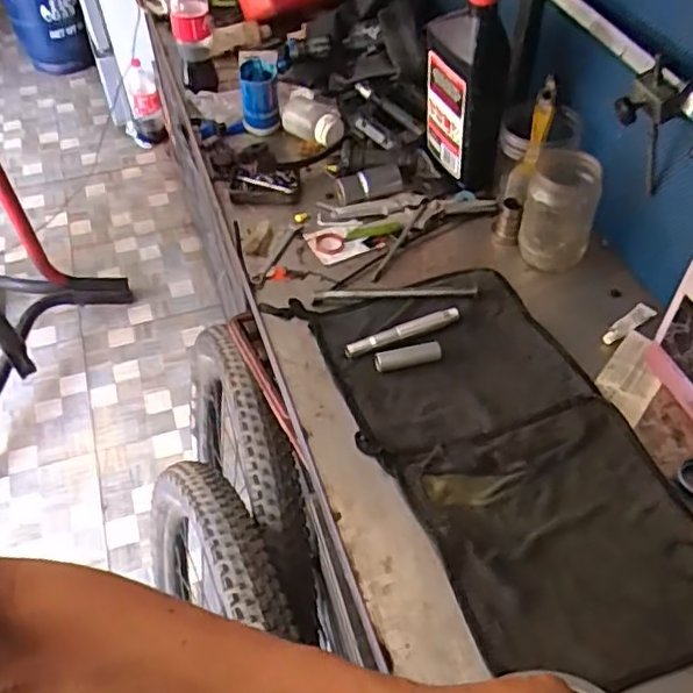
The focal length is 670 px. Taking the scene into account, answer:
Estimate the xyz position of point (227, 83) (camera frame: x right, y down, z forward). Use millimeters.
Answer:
(-179, -396, 1011)

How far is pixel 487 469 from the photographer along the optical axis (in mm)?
596

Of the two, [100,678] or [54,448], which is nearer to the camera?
[100,678]

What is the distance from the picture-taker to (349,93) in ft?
3.055

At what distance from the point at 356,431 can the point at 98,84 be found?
2.285 m

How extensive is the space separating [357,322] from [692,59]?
40.0 cm

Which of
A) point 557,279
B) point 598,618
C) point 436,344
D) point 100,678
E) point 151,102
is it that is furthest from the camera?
point 151,102

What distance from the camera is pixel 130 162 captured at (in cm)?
224.1

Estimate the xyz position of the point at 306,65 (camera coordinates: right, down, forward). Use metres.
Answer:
(-0.057, -0.401, 0.960)

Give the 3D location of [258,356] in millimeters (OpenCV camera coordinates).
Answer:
(-102, 12, 784)

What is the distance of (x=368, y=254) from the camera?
78.5cm

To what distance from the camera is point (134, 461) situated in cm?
157.0

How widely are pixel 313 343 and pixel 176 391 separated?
42.11 inches

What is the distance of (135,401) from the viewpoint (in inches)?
66.18

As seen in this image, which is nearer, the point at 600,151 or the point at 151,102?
the point at 600,151

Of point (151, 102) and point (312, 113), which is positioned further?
point (151, 102)

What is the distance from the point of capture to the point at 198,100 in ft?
3.125

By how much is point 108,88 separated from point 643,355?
6.030ft

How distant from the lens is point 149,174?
2.254 meters

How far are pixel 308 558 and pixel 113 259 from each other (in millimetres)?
1482

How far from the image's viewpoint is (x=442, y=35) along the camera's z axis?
72.1 centimetres

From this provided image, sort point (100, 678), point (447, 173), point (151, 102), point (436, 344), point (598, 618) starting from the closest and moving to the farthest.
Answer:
point (100, 678) → point (598, 618) → point (436, 344) → point (447, 173) → point (151, 102)

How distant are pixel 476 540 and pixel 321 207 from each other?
0.451 metres
